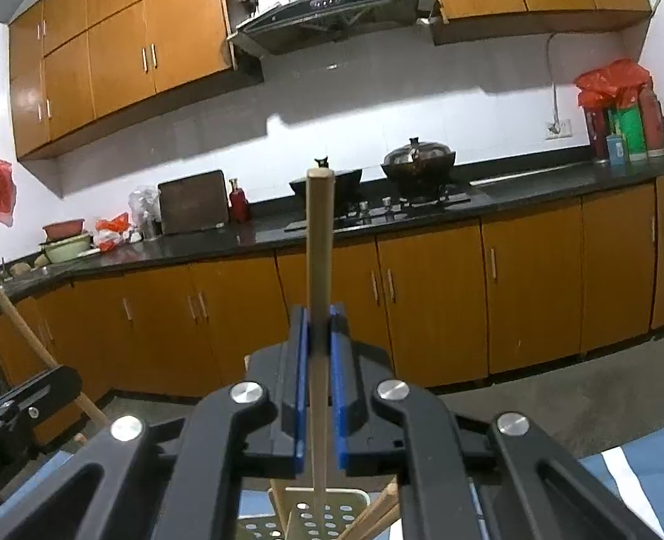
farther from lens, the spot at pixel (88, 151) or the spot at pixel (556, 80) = The spot at pixel (88, 151)
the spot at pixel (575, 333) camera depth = 1.34 m
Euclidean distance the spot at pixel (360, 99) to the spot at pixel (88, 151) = 1.74 m
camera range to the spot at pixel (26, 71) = 1.55 m
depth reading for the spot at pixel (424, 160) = 1.40 m
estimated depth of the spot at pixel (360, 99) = 1.72 m
